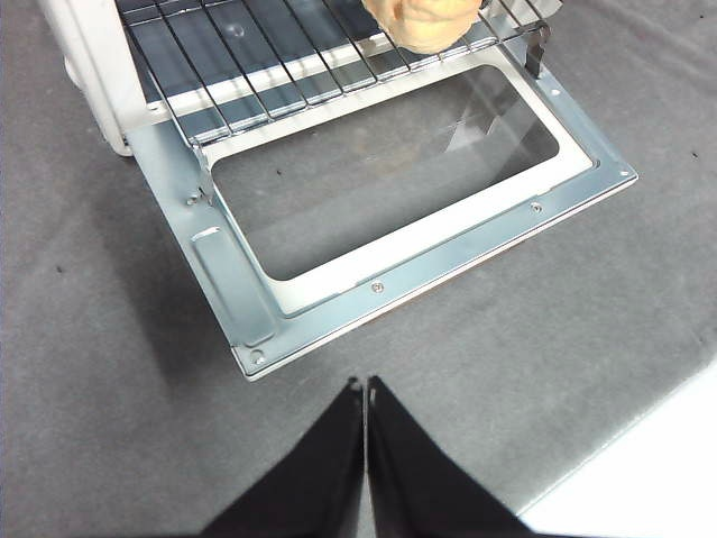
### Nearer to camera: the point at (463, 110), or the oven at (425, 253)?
the oven at (425, 253)

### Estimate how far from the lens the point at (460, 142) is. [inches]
15.3 in

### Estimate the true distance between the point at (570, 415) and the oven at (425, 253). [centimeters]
13.6 cm

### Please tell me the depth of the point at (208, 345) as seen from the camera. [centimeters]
29.8 cm

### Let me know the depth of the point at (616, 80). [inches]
17.5 in

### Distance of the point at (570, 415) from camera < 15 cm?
nope

